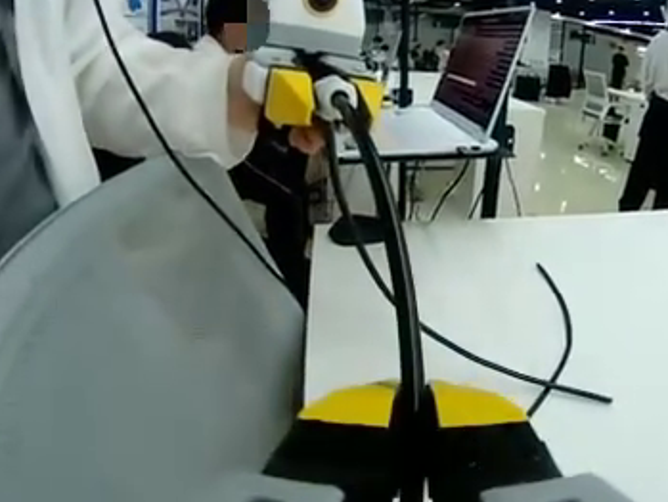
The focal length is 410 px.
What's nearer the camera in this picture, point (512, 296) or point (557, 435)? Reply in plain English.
Point (557, 435), by the look of it.
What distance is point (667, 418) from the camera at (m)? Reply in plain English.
I'd estimate 0.274 m.
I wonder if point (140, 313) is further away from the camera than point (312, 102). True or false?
True
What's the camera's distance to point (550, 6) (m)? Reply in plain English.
It's roughly 4.356 m from the lens.
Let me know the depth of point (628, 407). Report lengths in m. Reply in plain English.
Estimated at 0.303 m.
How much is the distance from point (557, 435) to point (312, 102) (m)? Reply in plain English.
0.340 m or so.
